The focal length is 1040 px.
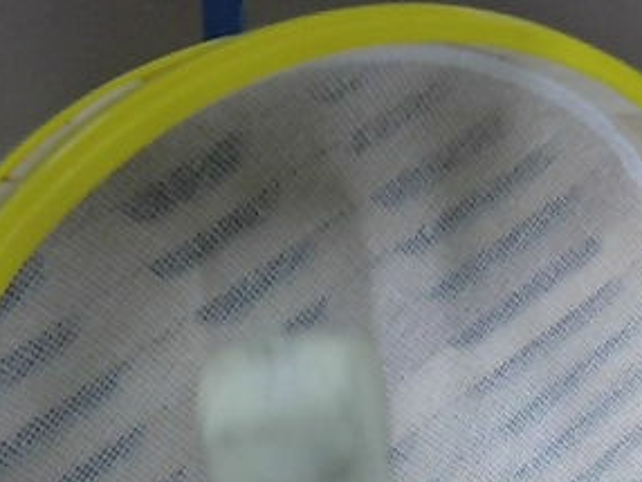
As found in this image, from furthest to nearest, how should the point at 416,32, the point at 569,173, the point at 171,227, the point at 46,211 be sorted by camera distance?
the point at 569,173 > the point at 171,227 > the point at 416,32 > the point at 46,211

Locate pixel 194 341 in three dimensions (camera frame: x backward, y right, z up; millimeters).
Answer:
(-237, -29, -23)

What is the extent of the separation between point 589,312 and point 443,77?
0.074 metres

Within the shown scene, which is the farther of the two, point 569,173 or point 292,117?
point 569,173

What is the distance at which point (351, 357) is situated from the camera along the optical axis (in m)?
0.248

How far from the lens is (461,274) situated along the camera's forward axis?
0.259 metres

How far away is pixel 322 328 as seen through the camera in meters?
0.246

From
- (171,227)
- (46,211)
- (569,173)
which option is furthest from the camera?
(569,173)

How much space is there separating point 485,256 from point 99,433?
0.102m

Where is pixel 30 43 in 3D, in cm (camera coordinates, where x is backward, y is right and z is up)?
(-23.3, -6.2, 4.2)

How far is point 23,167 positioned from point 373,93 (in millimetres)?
80

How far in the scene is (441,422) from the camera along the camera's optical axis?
0.261 meters

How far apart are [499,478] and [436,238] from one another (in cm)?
6.7

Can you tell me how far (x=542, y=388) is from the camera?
26.8 centimetres

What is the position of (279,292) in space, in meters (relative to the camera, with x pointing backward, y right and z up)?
(-0.244, -0.010, -0.012)

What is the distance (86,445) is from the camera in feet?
0.750

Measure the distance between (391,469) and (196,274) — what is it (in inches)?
2.74

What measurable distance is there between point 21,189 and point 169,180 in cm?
5.3

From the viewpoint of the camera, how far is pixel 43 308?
223 mm

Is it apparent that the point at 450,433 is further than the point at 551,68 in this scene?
Yes

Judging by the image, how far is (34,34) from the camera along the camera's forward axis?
0.233 metres

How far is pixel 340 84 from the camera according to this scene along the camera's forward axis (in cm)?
23.8

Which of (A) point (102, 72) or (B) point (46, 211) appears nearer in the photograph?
(B) point (46, 211)
